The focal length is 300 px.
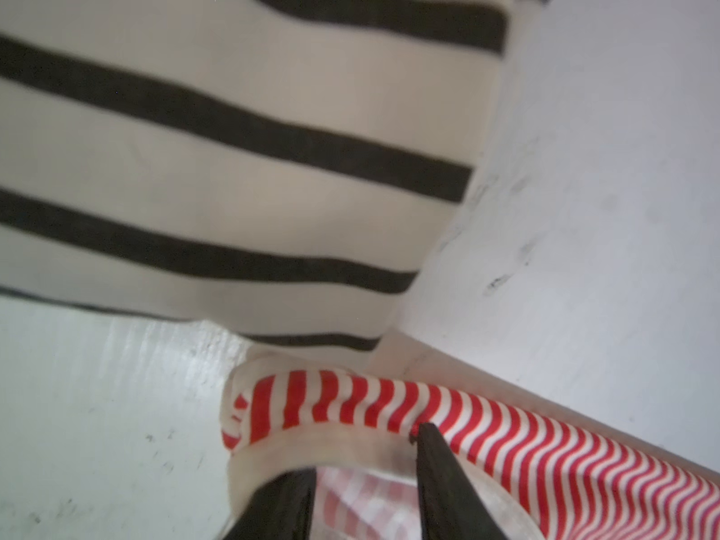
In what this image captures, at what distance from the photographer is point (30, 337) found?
9.4cm

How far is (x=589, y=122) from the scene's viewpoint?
9.0 cm

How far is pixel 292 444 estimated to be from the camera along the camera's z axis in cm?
8.0

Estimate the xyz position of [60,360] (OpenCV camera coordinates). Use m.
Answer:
(-0.095, 0.027, 0.098)

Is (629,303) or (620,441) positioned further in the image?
(620,441)

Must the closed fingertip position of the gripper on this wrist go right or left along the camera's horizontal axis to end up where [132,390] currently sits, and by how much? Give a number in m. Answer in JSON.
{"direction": "left", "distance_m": 0.078}

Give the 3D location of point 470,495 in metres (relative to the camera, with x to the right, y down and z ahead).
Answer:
(0.024, 0.046, 0.065)

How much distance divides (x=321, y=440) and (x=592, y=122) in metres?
0.118

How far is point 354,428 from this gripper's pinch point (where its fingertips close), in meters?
0.009

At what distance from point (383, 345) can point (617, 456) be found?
0.396ft

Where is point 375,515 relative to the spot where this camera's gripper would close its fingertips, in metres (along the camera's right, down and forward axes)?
(0.004, 0.030, 0.011)

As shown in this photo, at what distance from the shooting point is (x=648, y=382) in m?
0.128

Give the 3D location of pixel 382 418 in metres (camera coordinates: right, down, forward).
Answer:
(0.007, 0.044, 0.097)

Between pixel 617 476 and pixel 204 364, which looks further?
pixel 617 476

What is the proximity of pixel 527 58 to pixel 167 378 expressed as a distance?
5.67 inches

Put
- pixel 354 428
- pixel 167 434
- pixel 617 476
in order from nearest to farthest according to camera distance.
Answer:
pixel 354 428 → pixel 167 434 → pixel 617 476

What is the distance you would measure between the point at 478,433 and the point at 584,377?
0.052m

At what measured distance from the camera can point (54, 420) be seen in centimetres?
10.4

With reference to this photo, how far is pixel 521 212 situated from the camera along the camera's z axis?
97 millimetres

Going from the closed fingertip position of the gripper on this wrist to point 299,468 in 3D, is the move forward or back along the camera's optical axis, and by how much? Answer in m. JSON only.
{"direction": "back", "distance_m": 0.020}

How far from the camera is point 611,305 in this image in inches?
4.44

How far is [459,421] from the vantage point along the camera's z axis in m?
0.109

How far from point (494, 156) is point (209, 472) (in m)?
0.148

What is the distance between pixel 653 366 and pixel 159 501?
0.209 m

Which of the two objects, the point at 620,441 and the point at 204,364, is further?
the point at 620,441

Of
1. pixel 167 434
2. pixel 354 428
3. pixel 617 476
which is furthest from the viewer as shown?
pixel 617 476

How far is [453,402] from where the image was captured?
0.352 ft
